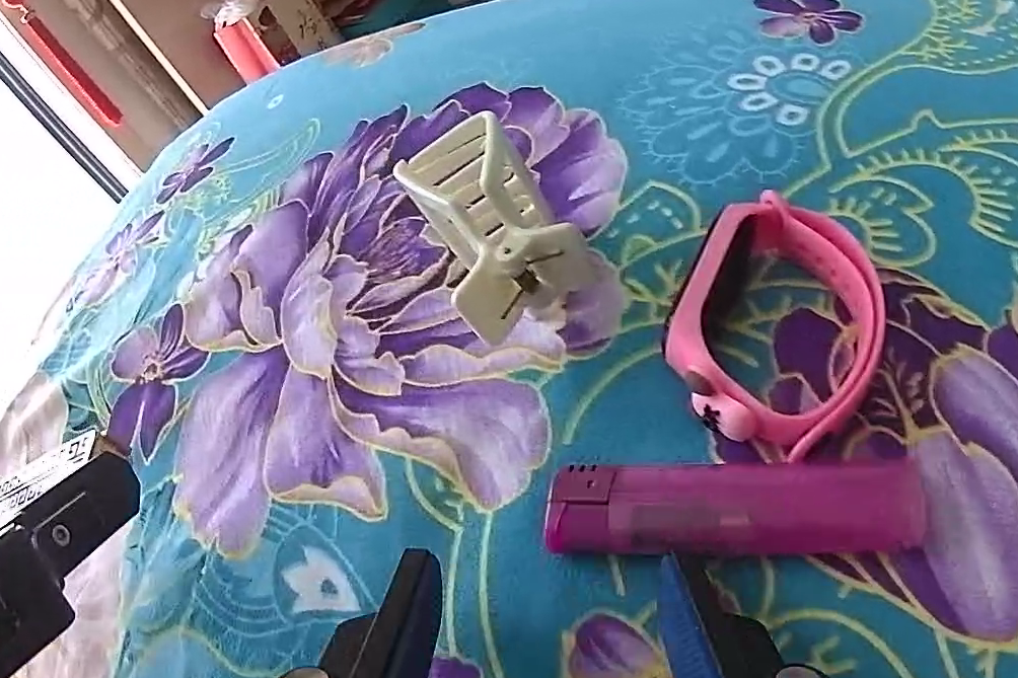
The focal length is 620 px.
Reading the image from its top edge downward, does the purple lighter come after the pink wristband? -> yes
If a grasp were aimed at the exact centre of this view, on which side of the gripper would the pink wristband be, right or left? -> right
